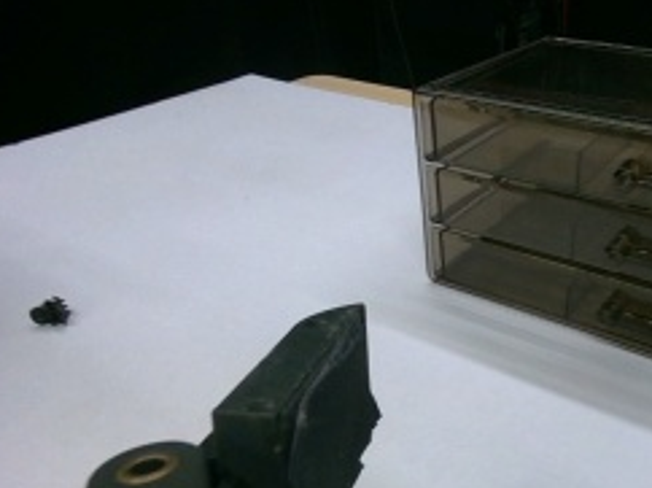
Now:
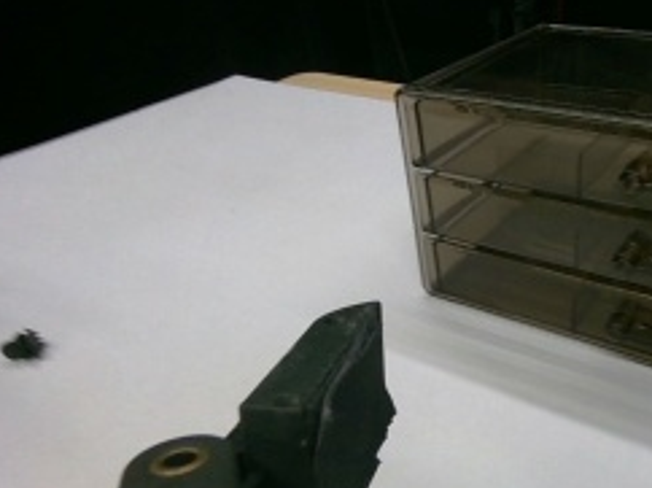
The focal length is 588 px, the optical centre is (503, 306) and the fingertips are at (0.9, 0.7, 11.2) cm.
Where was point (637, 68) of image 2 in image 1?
[636, 81]
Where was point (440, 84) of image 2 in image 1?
[453, 86]
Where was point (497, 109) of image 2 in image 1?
[506, 109]
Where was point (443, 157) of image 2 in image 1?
[453, 153]
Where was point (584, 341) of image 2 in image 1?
[574, 328]
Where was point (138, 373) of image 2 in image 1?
[159, 341]
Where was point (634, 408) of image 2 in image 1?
[619, 388]
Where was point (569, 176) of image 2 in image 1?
[569, 173]
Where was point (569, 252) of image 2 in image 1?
[566, 243]
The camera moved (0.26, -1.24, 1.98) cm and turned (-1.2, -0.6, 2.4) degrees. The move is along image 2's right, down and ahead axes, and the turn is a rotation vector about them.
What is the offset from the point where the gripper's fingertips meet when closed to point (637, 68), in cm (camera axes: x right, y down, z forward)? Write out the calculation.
Match in image 1: (636, 81)
Lens distortion: small
With the camera's turn undone = (636, 81) rotated by (1.2, 0.6, -2.4) degrees = (634, 61)
Disparity in y = 61 − 68 = -7 px, too small to triangulate
Depth by eye ≈ 31.6 cm
Right of the camera = (x − centre x) × depth ÷ focal length = (637 − 503) × 31.6 ÷ 588 = 7.2 cm
Down from the camera = (y − centre y) × depth ÷ focal length = (68 − 306) × 31.6 ÷ 588 = -12.8 cm
Offset = (right, down, depth) − fingertips = (7.2, -12.8, 31.6) − (0.9, 0.7, 11.2) = (6.3, -13.5, 20.4) cm
Between the fingers? no
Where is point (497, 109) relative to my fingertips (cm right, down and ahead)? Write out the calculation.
Match in image 1: (506, 109)
Lens distortion: small
With the camera's turn undone = (506, 109) rotated by (1.2, 0.6, -2.4) degrees = (504, 95)
Disparity in y = 95 − 109 = -14 px
Pixels from centre = 95 − 306 = -211 px
Depth = (focal length × move down − pixels from centre × move ahead) ÷ disparity = (588 × (-1.24) − (-211) × 1.98) ÷ (-14) = (-729.12 − (-417.78)) ÷ (-14) = -311.34 ÷ (-14) = 22.2 cm
Right of the camera = (x − centre x) × depth ÷ focal length = (497 − 503) × 22.2 ÷ 588 = -0.2 cm
Down from the camera = (y − centre y) × depth ÷ focal length = (109 − 306) × 22.2 ÷ 588 = -7.4 cm
Offset = (right, down, depth) − fingertips = (-0.2, -7.4, 22.2) − (0.9, 0.7, 11.2) = (-1.1, -8.1, 11.0) cm
Between the fingers? no
